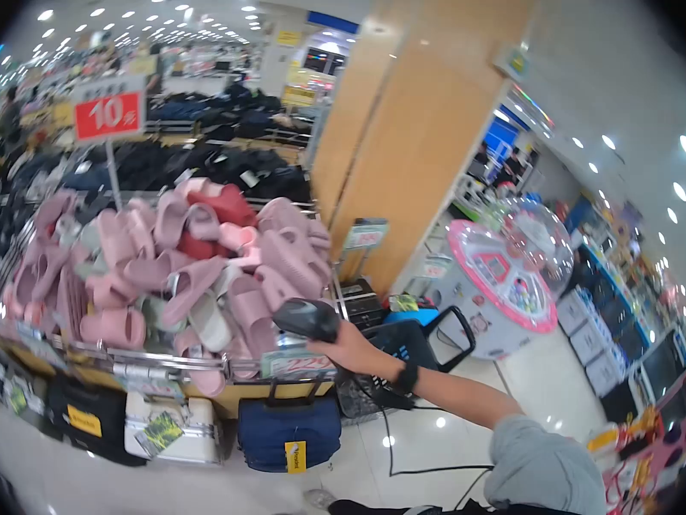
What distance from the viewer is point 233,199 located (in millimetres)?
959

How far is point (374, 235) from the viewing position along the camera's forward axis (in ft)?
3.77

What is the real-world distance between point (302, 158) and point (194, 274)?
4.296 ft

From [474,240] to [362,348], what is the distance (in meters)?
1.97

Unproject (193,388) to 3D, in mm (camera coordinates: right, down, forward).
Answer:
(-502, 438, 702)

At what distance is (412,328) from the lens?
1.18 meters

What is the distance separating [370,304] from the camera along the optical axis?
1.33m

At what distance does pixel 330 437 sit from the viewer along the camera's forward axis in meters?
0.78

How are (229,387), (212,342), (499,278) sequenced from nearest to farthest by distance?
(212,342) < (229,387) < (499,278)

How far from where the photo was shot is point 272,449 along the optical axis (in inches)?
28.15

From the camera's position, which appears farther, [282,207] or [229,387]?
[282,207]

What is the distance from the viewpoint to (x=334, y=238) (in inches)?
47.79

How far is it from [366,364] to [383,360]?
0.085 feet

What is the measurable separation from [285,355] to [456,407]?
14.09 inches

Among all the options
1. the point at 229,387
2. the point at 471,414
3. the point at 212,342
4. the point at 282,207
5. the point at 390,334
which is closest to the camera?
the point at 471,414

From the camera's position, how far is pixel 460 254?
68.00 inches

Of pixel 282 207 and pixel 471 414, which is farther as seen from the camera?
pixel 282 207

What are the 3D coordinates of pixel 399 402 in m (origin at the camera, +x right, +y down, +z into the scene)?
(0.094, 0.239, 0.383)

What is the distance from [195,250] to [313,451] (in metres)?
0.85

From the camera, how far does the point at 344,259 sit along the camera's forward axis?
122.8cm

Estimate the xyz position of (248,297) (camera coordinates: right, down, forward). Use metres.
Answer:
(-0.241, 0.100, 0.639)

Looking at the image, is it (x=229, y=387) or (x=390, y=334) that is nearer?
(x=229, y=387)

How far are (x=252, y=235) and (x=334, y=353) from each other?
2.077 feet
